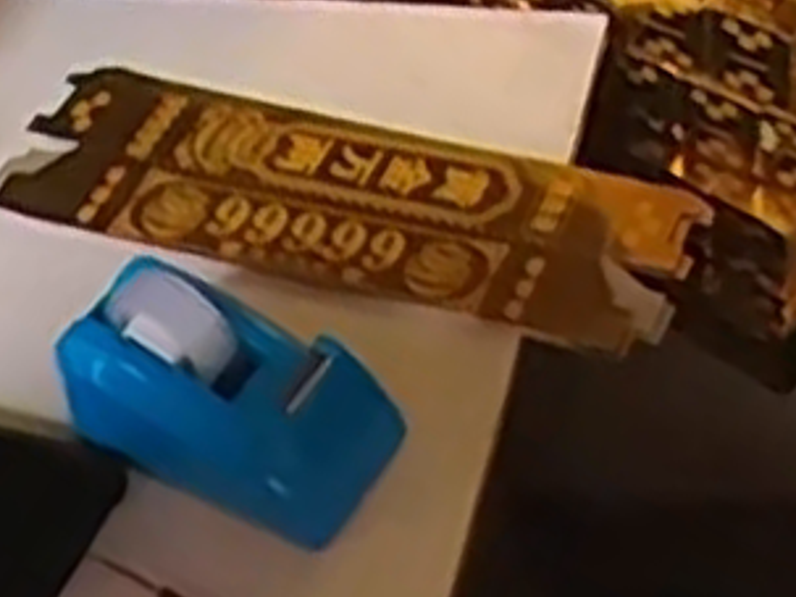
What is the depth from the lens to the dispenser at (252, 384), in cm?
56.6
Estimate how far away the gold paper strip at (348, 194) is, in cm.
67.5
